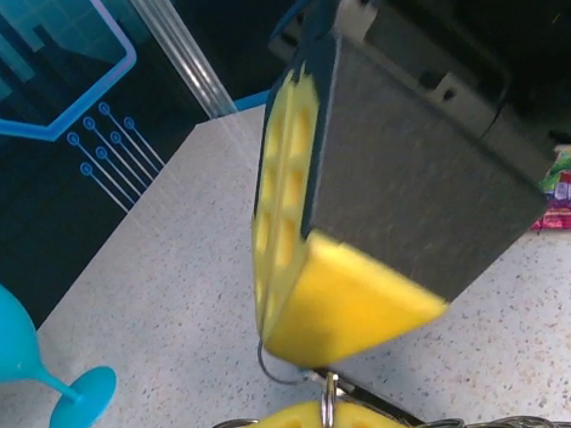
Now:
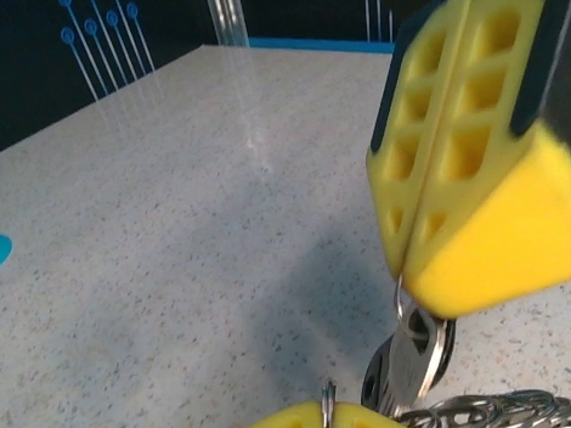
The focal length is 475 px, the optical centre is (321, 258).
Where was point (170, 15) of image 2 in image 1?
[161, 111]
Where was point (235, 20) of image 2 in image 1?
[216, 91]
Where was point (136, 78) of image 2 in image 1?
[153, 179]
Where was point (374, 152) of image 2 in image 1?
moved
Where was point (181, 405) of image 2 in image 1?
out of view
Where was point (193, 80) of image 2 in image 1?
[202, 163]
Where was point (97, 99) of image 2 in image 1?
[128, 211]
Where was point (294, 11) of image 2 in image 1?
[266, 64]
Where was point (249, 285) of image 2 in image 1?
hidden
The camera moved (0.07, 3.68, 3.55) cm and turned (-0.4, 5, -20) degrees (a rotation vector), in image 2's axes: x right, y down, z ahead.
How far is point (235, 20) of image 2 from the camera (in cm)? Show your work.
Same point in image 1: (216, 91)
Lens distortion: small
With the camera's turn undone = (216, 91) rotated by (0.4, -5, 20) degrees = (238, 51)
Shift in y = 51 - 20 = 31 px
Pixels from centre = 51 - 258 = -207 px
Depth = (focal length × move down - pixels from centre × move ahead) / shift = (475 × 3.68 - (-207) × 3.55) / 31 = (1748 - (-734.85)) / 31 = 2482.85 / 31 = 80.1 cm
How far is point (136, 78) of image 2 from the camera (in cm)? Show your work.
Same point in image 1: (153, 179)
Lens distortion: small
With the camera's turn undone = (153, 179) rotated by (0.4, -5, 20) degrees = (145, 111)
Shift in y = 111 - 78 = 33 px
Pixels from centre = 111 - 258 = -147 px
Depth = (focal length × move down - pixels from centre × move ahead) / shift = (475 × 3.68 - (-147) × 3.55) / 33 = (1748 - (-521.85)) / 33 = 2269.85 / 33 = 68.8 cm
